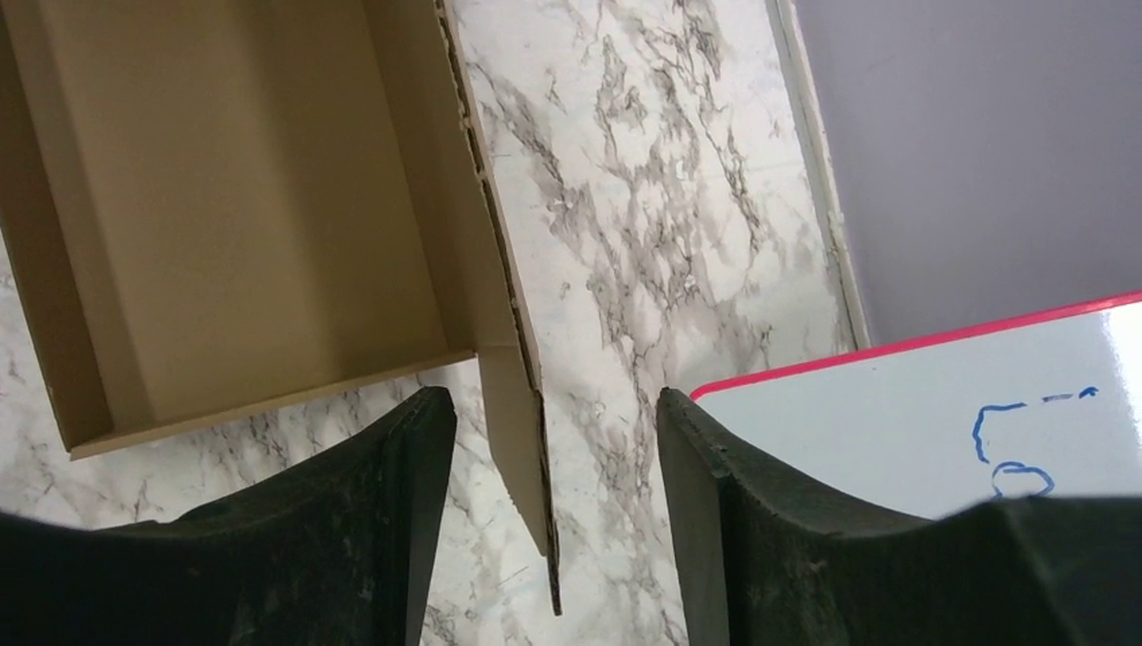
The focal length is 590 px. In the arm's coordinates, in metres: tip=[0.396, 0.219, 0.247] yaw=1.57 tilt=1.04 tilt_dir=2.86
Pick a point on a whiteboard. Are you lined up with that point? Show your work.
Whiteboard: at (950, 420)
Where the gripper would land if lowered vertically: (410, 394)
Offset right in the image ≈ 0.288 m
Offset up in the image ≈ -0.019 m
Image right, in the arm's axes = (cos(yaw), sin(yaw)) = (cos(1.57), sin(1.57)) = (0.001, 1.000)
Image up, in the arm's axes = (-sin(yaw), cos(yaw)) = (-1.000, 0.001)
Move = offset right × image right + offset up × image up = 0.288 × (0.001, 1.000) + (-0.019) × (-1.000, 0.001) = (0.019, 0.288) m
Target = tip + move = (0.396, 0.219) + (0.019, 0.288) = (0.415, 0.507) m
Length of the move = √(0.019² + 0.288²) = 0.289 m
Lined up (within 0.02 m)? 0.289 ≥ 0.02, so no
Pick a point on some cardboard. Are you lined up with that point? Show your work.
Cardboard: at (255, 236)
Where the gripper would land if lowered vertically: (410, 394)
Offset right in the image ≈ -0.088 m
Offset up in the image ≈ 0.090 m
Image right, in the arm's axes = (cos(yaw), sin(yaw)) = (cos(1.57), sin(1.57)) = (0.001, 1.000)
Image up, in the arm's axes = (-sin(yaw), cos(yaw)) = (-1.000, 0.001)
Move = offset right × image right + offset up × image up = -0.088 × (0.001, 1.000) + 0.090 × (-1.000, 0.001) = (-0.090, -0.088) m
Target = tip + move = (0.396, 0.219) + (-0.090, -0.088) = (0.306, 0.131) m
Length of the move = √((-0.090)² + (-0.088)²) = 0.126 m
Lined up (within 0.02 m)? 0.126 ≥ 0.02, so no
